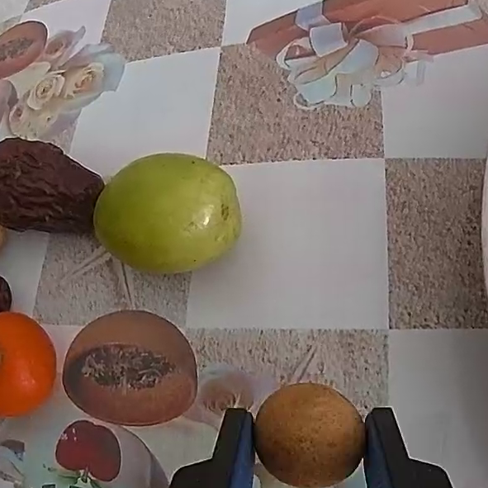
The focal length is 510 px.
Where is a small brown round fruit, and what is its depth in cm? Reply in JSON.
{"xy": [307, 428], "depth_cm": 10.9}
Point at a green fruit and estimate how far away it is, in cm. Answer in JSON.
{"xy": [170, 212], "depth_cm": 14.4}
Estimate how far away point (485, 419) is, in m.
0.143
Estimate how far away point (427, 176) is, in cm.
16.9
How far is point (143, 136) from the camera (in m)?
0.193
